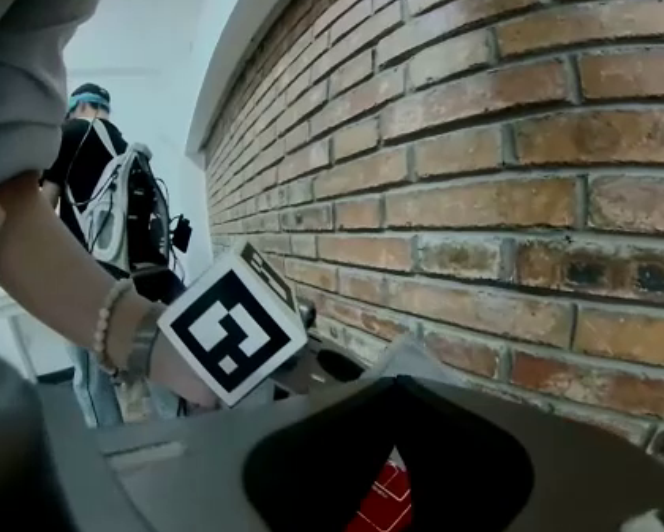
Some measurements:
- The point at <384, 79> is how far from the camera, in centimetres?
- From where the picture was taken, the point at <384, 79> is about 28.4 centimetres away.
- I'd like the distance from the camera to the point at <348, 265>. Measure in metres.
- Measured from the camera, the point at <348, 265> is 0.421 metres away.
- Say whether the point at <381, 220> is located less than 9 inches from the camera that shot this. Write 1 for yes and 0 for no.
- 0
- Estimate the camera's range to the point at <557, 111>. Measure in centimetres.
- The estimated depth of the point at <557, 111> from the camera is 12.8 centimetres.
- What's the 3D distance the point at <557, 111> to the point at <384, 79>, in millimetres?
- The point at <557, 111> and the point at <384, 79> sit about 235 millimetres from each other.
